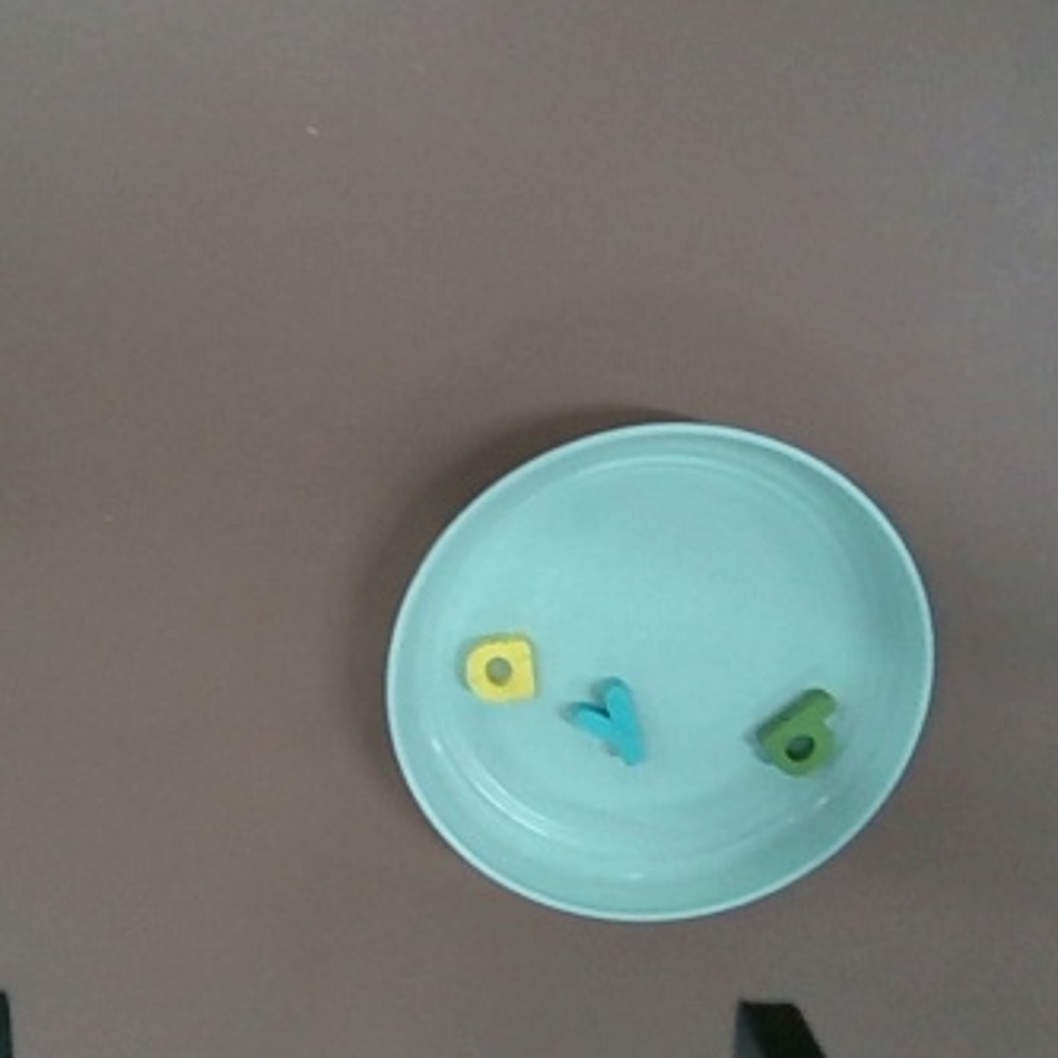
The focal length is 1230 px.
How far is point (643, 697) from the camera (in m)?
0.47
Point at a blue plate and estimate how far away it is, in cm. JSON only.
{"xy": [700, 567], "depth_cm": 45.1}
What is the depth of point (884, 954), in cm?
51.7
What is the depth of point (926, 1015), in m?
0.53
